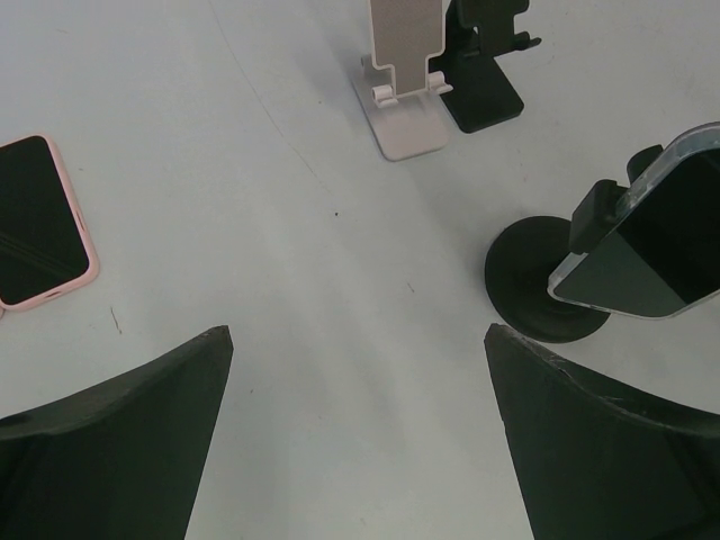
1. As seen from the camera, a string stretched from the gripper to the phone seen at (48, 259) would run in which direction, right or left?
left
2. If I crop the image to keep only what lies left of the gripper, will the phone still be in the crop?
yes
